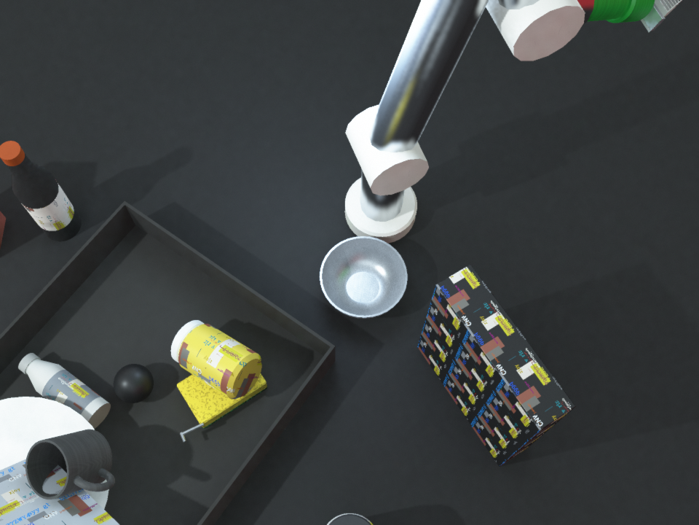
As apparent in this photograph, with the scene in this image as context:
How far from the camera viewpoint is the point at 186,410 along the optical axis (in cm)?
118.9

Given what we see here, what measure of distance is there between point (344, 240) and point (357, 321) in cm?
12.8

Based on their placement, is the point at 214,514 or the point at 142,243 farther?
the point at 142,243

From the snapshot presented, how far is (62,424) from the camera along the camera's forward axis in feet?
3.684

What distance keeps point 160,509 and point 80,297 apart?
1.157 ft

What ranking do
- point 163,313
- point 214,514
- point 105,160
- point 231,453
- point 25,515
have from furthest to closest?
point 105,160 → point 163,313 → point 231,453 → point 214,514 → point 25,515

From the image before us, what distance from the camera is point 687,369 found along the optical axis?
1.226 m

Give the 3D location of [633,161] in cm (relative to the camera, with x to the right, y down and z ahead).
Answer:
(48.2, -17.1, 136.8)

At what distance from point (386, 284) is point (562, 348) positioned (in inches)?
11.26

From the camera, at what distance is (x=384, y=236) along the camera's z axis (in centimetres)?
127.3

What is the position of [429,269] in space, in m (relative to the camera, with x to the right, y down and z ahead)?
(0.127, 0.011, 1.286)

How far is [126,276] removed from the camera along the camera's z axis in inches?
50.05

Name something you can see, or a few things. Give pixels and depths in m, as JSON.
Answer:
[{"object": "mug", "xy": [80, 461], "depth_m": 1.025}, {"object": "ball", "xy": [133, 383], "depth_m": 1.148}]

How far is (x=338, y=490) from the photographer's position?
3.770 feet

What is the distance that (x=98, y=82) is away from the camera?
141.9cm

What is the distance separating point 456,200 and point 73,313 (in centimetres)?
63.5

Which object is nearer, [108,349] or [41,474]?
[41,474]

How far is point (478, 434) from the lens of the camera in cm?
117.3
